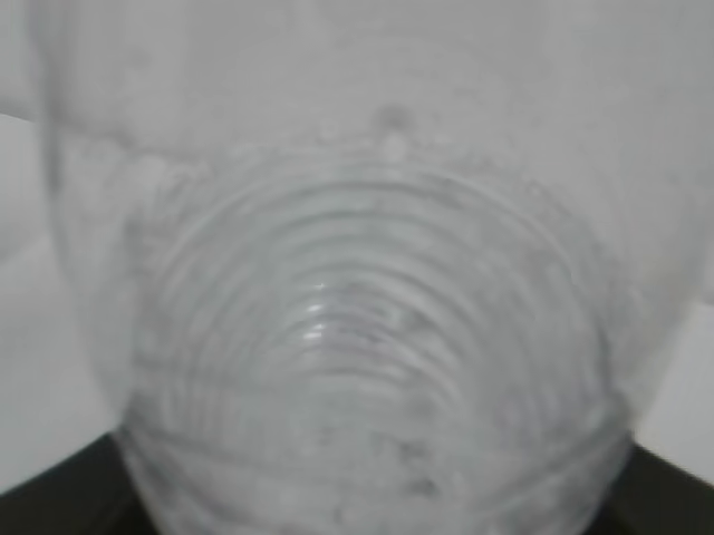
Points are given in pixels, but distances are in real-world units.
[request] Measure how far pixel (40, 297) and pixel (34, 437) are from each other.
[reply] 12.2 centimeters.
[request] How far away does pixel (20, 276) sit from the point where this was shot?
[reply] 40.7 centimeters.
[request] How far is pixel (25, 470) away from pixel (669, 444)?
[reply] 35.8 centimeters.
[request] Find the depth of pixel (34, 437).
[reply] 30.4 centimeters.
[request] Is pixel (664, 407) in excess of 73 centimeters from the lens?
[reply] Nope.
